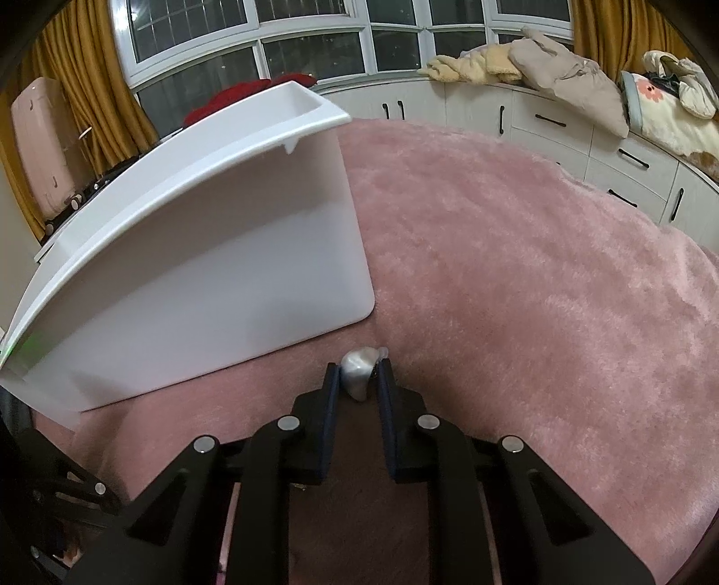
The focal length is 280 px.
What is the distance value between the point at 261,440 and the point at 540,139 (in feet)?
4.034

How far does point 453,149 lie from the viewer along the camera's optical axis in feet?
0.667

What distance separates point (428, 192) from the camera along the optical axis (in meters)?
0.173

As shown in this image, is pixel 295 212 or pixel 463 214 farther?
pixel 463 214

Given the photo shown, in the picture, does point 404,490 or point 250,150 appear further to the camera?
point 404,490

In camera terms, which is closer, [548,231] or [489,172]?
[548,231]

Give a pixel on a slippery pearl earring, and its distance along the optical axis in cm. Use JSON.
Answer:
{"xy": [357, 371], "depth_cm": 11.4}

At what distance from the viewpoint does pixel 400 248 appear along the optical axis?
0.150 meters

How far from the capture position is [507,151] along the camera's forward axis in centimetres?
18.7

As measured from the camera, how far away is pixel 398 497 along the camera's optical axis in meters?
0.084

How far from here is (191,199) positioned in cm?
6.3

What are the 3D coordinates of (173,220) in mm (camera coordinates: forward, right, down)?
(65, -54, -23)

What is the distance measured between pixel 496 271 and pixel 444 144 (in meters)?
0.153

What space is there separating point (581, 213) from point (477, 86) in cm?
116.2

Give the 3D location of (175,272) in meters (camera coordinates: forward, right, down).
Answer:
(0.079, -0.063, -0.009)

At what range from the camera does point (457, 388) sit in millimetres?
101

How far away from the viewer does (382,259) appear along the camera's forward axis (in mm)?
149

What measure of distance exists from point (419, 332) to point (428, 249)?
0.049 metres
